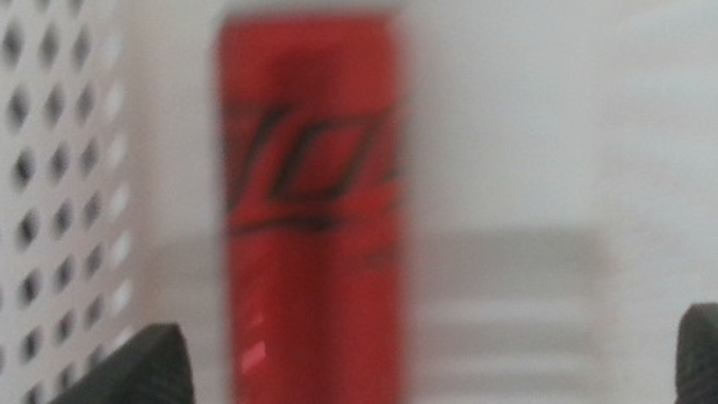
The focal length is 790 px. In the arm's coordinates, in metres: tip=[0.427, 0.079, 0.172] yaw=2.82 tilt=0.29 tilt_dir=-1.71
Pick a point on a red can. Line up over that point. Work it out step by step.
Red can: pixel (308, 236)
Spot straight below the gripper: (454, 241)
Offset right in the picture ~ -0.035 m
Offset up in the picture ~ 0.010 m
Picture right, in the arm's axes = (cos(yaw), sin(yaw)) = (cos(2.82), sin(2.82)) = (-0.949, 0.316)
Picture up, in the arm's axes = (-sin(yaw), cos(yaw)) = (-0.316, -0.949)
Move = offset right * picture right + offset up * picture up = -0.035 * (-0.949, 0.316) + 0.010 * (-0.316, -0.949) = (0.030, -0.021) m
Target = tip + move = (0.427, 0.079) + (0.030, -0.021) = (0.457, 0.058) m
Distance to move = sqrt(0.030**2 + (-0.021)**2) = 0.037 m
Lined up to begin with (within 0.02 m)? 0.037 >= 0.02, so no
